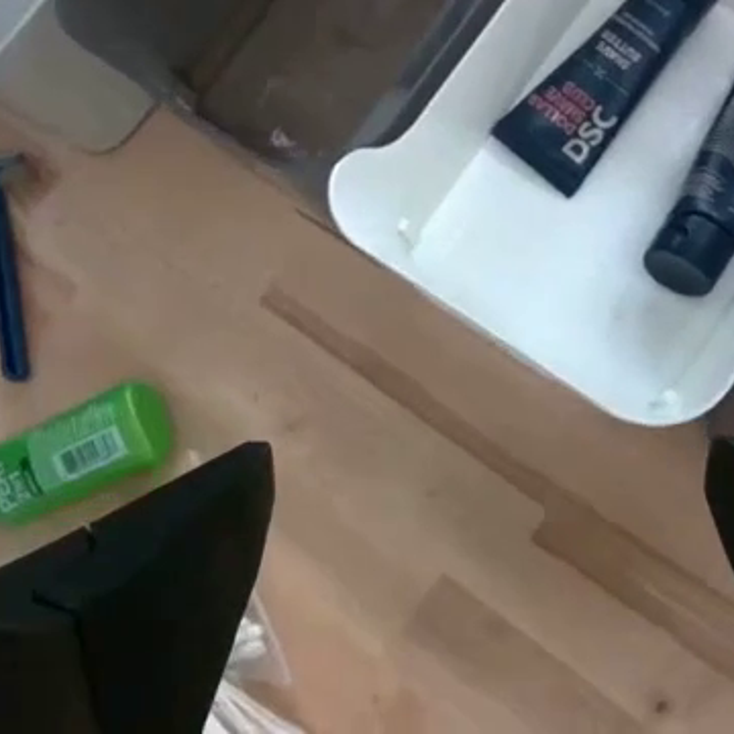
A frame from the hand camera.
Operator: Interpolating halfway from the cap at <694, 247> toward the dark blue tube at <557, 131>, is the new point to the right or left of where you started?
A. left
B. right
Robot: A
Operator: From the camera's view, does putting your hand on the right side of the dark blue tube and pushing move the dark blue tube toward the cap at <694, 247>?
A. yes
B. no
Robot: B
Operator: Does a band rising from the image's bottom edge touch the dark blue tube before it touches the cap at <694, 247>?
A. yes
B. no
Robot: B
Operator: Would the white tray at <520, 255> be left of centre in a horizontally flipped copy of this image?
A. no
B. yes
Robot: B
